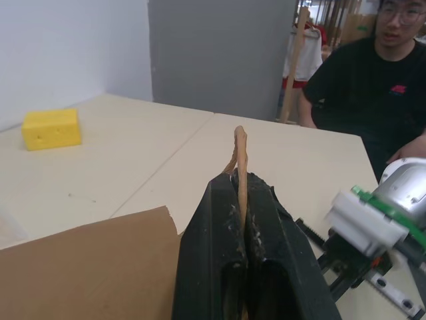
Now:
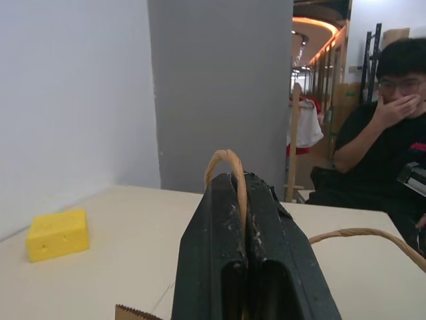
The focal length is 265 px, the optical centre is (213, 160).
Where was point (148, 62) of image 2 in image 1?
out of view
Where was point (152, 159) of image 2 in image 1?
[145, 74]
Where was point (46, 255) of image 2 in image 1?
[42, 145]
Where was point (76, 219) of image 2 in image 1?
[68, 116]
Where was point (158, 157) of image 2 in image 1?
[152, 72]
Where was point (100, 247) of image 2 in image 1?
[91, 143]
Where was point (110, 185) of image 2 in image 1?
[101, 94]
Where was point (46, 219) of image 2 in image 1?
[39, 114]
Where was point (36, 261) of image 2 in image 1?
[33, 149]
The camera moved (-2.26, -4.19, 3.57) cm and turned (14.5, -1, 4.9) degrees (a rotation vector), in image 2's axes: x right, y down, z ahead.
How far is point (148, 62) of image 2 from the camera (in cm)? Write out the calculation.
Match in image 1: out of view, so can't triangulate
Estimated depth ~ 94.7 cm
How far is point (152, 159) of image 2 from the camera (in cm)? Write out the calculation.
Match in image 1: (145, 74)
Lens distortion: small
Corrected for the turn = (145, 74) rotated by (-14.5, 1, -4.9) degrees = (149, 150)
Shift in y = 150 - 159 = -9 px, too small to triangulate
Estimated depth ~ 102.7 cm
